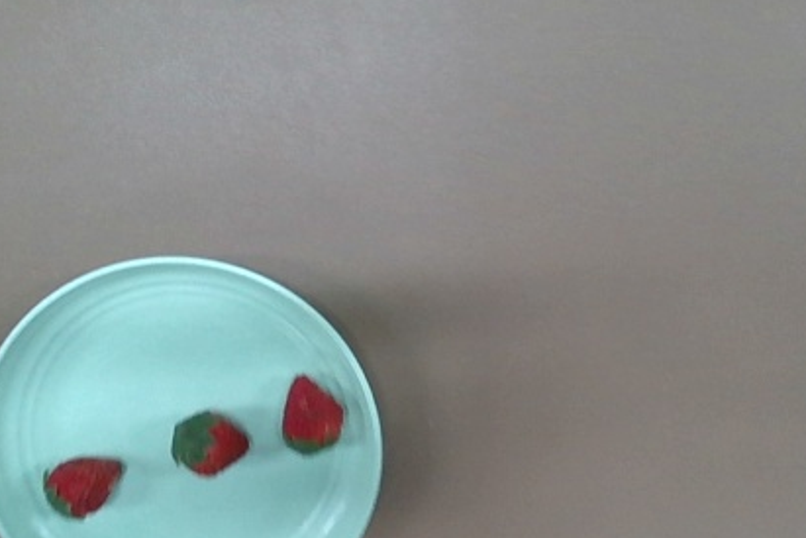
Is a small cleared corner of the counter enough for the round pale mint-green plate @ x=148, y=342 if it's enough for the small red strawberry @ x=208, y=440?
no
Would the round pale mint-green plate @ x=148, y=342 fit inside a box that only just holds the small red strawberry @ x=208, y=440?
no
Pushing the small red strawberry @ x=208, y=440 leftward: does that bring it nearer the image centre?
no
